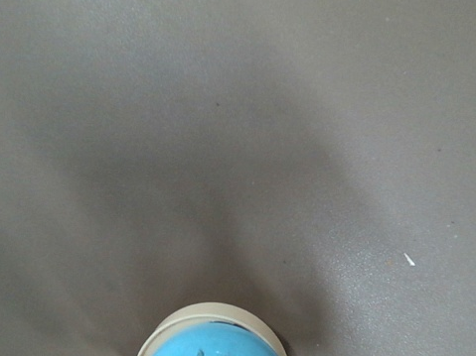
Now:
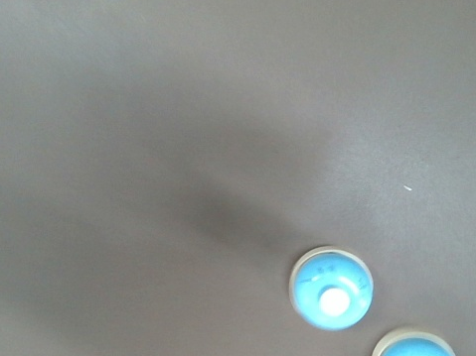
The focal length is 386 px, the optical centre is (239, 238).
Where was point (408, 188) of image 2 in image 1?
[411, 263]
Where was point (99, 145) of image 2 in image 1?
out of view
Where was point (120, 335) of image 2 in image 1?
out of view
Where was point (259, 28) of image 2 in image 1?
out of view
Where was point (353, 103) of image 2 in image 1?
[379, 77]
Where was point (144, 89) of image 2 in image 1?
out of view
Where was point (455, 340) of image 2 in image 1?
out of view
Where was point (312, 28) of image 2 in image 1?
out of view
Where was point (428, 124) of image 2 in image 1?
out of view
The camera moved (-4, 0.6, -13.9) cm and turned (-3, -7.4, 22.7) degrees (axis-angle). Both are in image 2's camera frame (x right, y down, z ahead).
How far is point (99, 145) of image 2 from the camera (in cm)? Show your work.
Same point in image 1: out of view, so can't triangulate
Depth by eye ~ 31.9 cm
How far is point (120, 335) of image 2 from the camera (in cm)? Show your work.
Same point in image 1: out of view, so can't triangulate
Depth by eye ~ 35.2 cm
